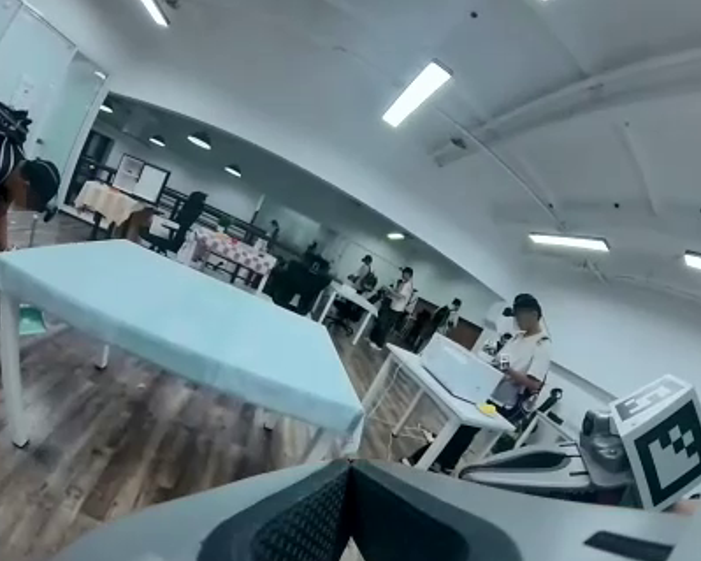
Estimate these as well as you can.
<question>Camera-wise, the point at (392, 433) or the point at (273, 94), which is closer?</question>
<answer>the point at (392, 433)</answer>
<question>What distance is the point at (132, 364) from the camera at? Round it.</question>
<answer>1.3 m</answer>
<question>Is the point at (406, 152) at less than 9 m from the camera?</question>
<answer>yes</answer>
<question>In terms of depth, which comes first from the camera: the point at (480, 373) or the point at (246, 459)?</question>
<answer>the point at (246, 459)</answer>
